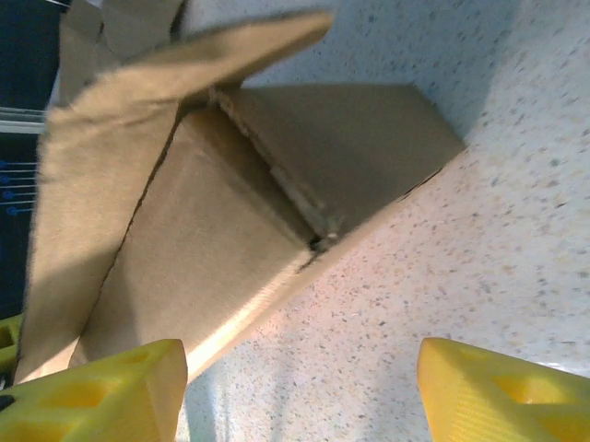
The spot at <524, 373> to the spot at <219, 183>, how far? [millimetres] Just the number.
79

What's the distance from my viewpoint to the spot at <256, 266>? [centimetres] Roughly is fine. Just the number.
10

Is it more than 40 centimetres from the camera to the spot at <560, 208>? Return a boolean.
false

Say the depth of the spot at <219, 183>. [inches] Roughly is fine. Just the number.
4

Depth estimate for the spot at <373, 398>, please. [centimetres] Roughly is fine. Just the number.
27

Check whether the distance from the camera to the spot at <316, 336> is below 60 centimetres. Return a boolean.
true

